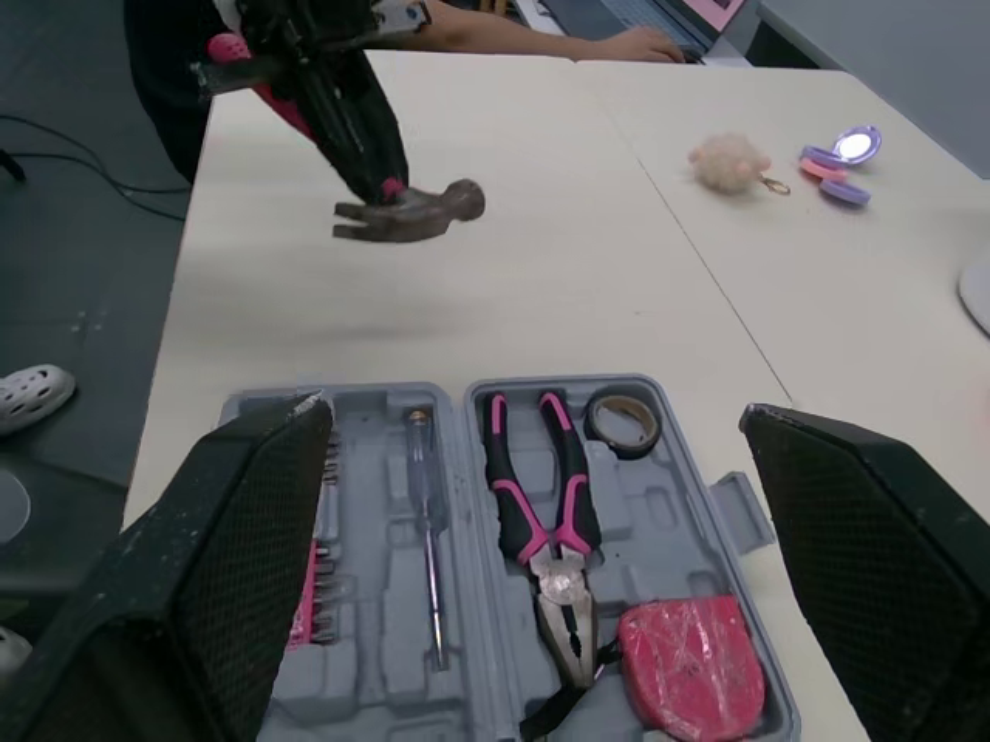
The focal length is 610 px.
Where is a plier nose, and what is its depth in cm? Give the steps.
Pixel: (554, 555)
Edge pixels: (500, 548), (599, 528)
Size in the image = √((599 - 500)² + (548 - 528)²) = 101 px
Actual size ≈ 4.9 cm
Depth = focal length × actual size / size in the image = 610 × 4.9 / 101 = 29.6 cm
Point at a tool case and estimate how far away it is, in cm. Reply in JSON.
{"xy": [675, 534], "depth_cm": 30.6}
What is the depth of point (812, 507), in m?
0.082
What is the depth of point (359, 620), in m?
0.258
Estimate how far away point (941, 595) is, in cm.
5.9
